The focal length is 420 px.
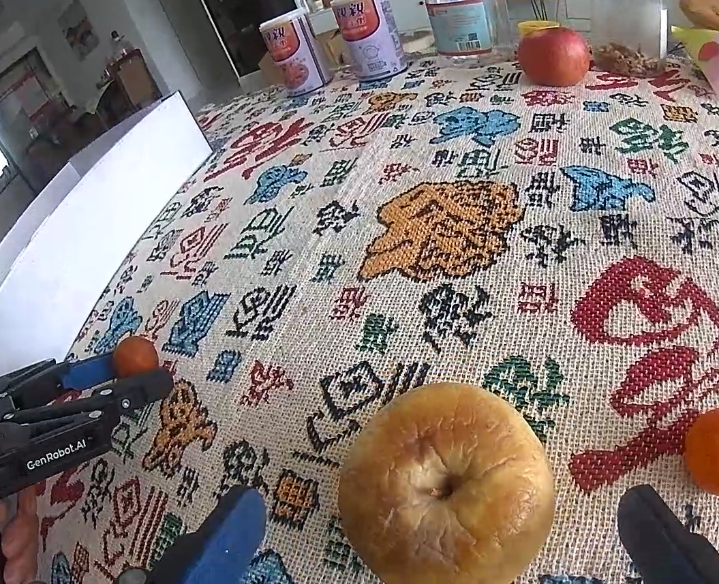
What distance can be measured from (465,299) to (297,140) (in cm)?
29.7

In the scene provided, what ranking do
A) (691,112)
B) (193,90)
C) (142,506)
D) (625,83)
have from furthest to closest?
(193,90) → (625,83) → (691,112) → (142,506)

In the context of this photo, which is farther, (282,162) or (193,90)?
(193,90)

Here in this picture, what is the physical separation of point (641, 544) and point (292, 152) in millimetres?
408

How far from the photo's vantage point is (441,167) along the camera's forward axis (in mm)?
288

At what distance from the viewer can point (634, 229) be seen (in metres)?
0.18

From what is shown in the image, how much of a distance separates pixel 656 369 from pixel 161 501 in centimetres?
24.8

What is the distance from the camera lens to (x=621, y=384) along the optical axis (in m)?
0.14

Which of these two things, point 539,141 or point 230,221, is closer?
point 539,141

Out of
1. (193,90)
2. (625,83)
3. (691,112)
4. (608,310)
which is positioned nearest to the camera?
(608,310)

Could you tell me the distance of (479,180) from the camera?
262mm

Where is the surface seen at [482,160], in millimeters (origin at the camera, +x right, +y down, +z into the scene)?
(82, -96, 279)

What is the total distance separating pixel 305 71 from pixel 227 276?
14.26 inches

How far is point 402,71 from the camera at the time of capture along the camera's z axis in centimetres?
48.0

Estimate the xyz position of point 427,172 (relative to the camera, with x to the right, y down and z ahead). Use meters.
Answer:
(0.045, -0.086, 0.288)

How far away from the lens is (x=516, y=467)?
10.2cm

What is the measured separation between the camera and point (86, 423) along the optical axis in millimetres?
164

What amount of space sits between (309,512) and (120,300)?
0.950 feet

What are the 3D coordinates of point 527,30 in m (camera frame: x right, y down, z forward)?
(0.162, -0.298, 0.370)

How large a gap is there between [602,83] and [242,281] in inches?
14.56

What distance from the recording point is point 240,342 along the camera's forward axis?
0.24m

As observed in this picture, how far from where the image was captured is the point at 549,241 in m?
0.21

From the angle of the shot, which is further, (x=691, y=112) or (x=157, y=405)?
(x=691, y=112)
